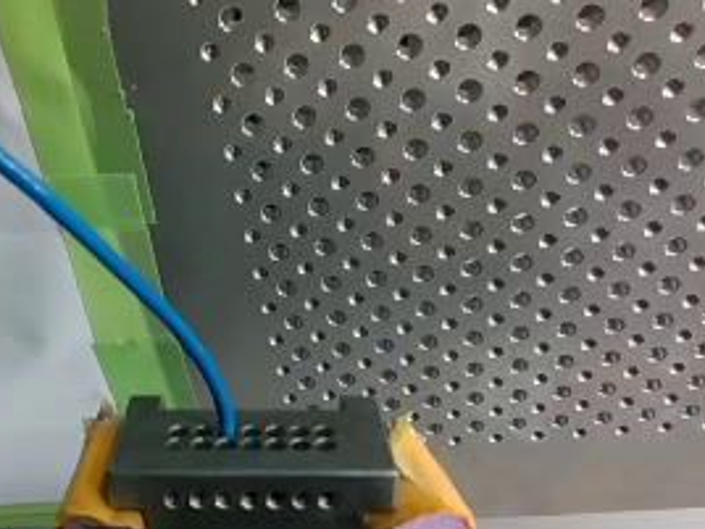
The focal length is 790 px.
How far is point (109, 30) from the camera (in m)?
0.288
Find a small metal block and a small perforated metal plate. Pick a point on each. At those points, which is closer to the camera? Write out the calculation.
Small metal block: at (301, 475), depth ≈ 11.0 cm
Small perforated metal plate: at (472, 232), depth ≈ 33.2 cm
Comparison: 11.0 < 33.2
Closer: small metal block
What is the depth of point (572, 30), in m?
0.273
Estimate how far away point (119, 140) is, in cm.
31.7
